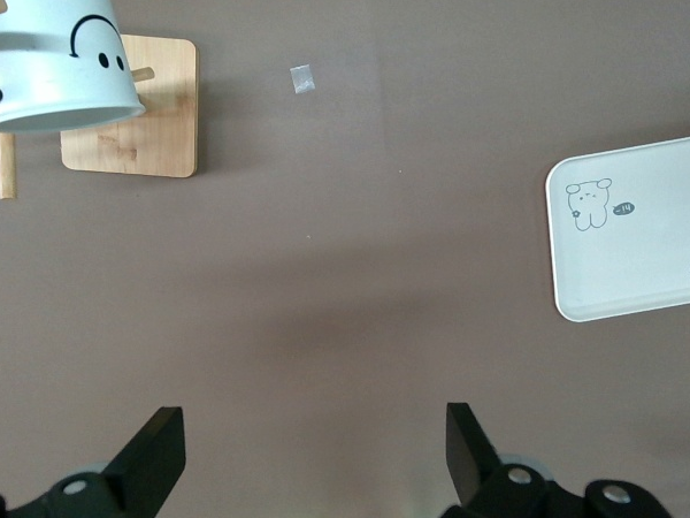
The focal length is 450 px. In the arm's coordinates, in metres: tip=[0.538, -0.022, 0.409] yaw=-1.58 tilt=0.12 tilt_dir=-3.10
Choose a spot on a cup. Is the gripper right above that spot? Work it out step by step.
Cup: at (50, 53)
Where the gripper would land: (335, 228)
Error right in the image ≈ -0.159 m
Error up in the image ≈ 0.157 m
Image right, in the arm's axes = (cos(yaw), sin(yaw)) = (cos(-1.58), sin(-1.58)) = (-0.009, -1.000)
Image up, in the arm's axes = (-sin(yaw), cos(yaw)) = (1.000, -0.009)
Move = error right × image right + error up × image up = -0.159 × (-0.009, -1.000) + 0.157 × (1.000, -0.009) = (0.158, 0.158) m
Goal = tip + move = (0.538, -0.022) + (0.158, 0.158) = (0.696, 0.136) m
Distance to move = √(0.158² + 0.158²) = 0.223 m
Lined up (within 0.02 m)? 0.223 ≥ 0.02, so no
